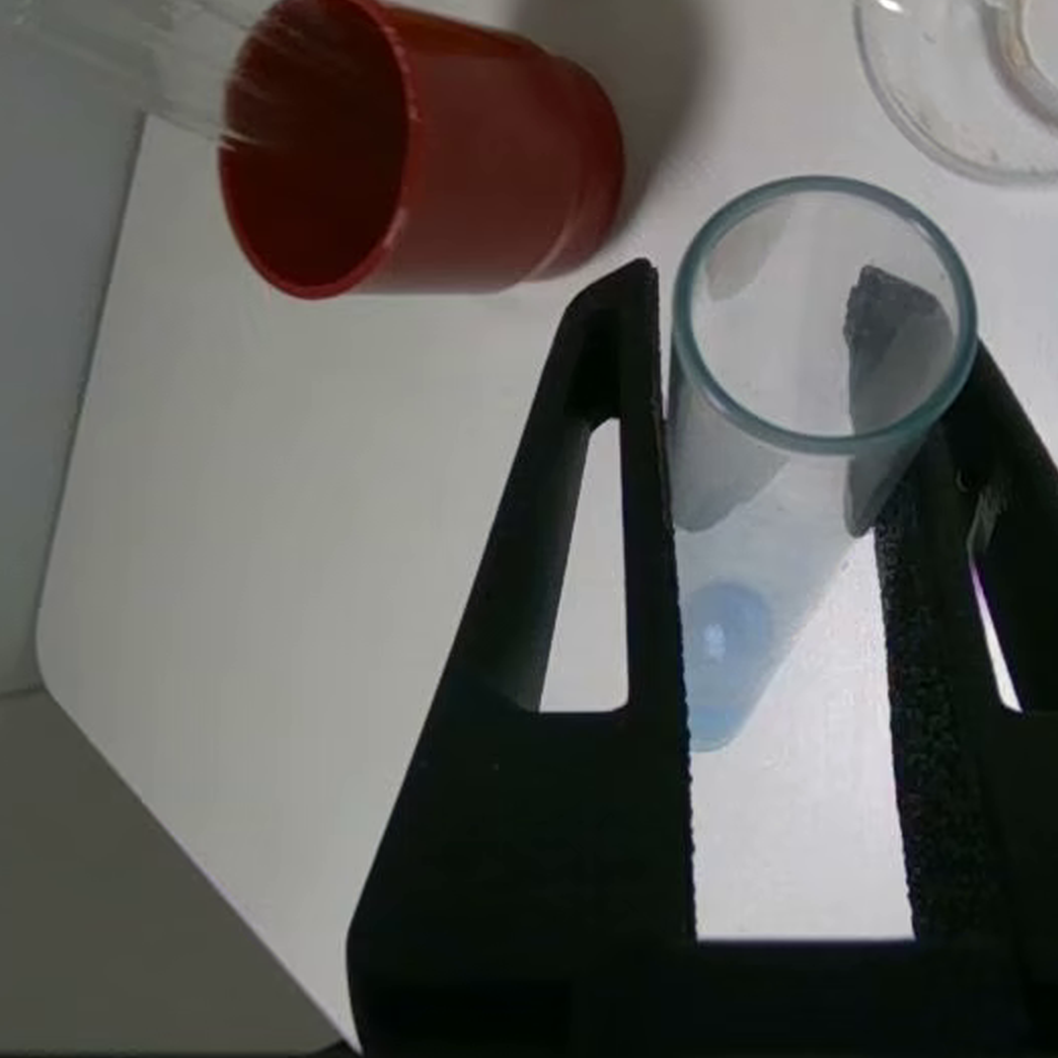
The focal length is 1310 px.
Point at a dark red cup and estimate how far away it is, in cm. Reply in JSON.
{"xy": [422, 179], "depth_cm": 32.0}
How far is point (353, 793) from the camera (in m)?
0.477
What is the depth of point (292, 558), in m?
0.494
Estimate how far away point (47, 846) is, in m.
0.692
